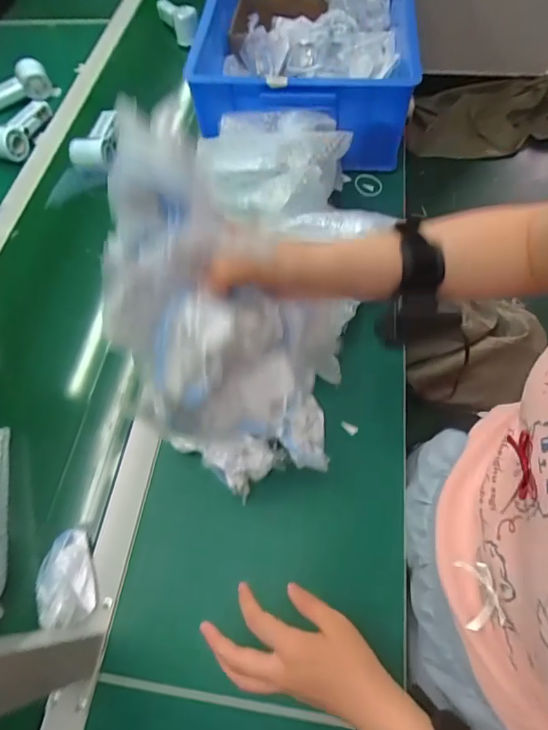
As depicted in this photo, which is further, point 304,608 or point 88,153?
point 88,153

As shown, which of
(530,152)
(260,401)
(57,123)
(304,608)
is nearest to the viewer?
(260,401)

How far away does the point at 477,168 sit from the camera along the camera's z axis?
6.012 feet

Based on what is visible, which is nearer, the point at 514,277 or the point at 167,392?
the point at 167,392

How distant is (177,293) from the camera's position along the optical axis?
0.953 ft

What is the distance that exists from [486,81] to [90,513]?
2355mm

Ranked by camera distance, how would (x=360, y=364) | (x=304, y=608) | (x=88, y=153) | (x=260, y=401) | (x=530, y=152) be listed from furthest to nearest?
1. (x=530, y=152)
2. (x=88, y=153)
3. (x=360, y=364)
4. (x=304, y=608)
5. (x=260, y=401)

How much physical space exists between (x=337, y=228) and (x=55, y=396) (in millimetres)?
765

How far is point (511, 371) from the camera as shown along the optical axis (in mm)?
1244

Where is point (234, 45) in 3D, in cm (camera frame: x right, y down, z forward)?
(-7.1, -57.3, 76.5)

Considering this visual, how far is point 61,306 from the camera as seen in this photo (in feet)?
3.12

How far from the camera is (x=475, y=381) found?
4.140 ft

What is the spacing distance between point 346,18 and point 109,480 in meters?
0.87

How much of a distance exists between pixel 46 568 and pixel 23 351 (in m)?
0.59

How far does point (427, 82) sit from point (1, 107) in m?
1.67

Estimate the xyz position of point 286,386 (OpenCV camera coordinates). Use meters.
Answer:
(0.009, 0.016, 0.351)

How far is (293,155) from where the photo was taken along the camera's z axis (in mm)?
591

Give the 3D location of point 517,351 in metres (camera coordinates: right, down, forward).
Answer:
(0.676, -0.040, 1.232)

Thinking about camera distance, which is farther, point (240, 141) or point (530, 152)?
point (530, 152)

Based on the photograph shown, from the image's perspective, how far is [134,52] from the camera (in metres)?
0.93

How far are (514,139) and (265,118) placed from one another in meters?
1.89

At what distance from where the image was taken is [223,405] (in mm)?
345

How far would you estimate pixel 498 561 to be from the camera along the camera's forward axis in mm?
270
